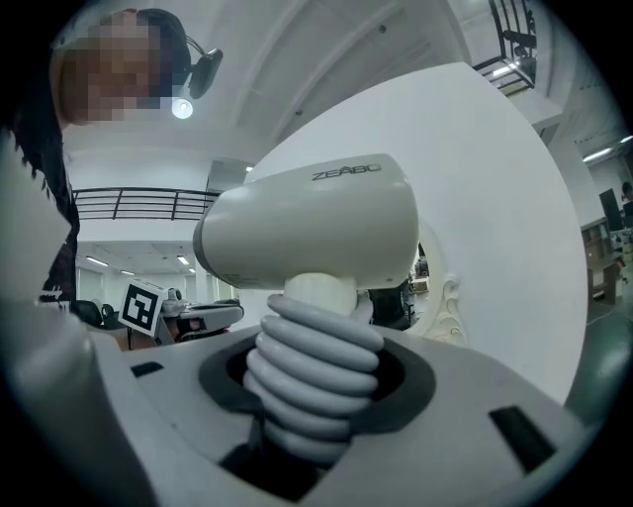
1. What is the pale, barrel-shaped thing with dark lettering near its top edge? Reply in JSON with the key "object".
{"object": "hair dryer"}
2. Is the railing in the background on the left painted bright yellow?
No, it's dark, nearly black.
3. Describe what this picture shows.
A fisheye view shows a pale hair dryer with a coiled grey cord in front of a gripper, inside a large white room with a balcony railing, and a person with a blurred face leaning in at the upper left.
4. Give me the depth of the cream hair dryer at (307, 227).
7.6 cm
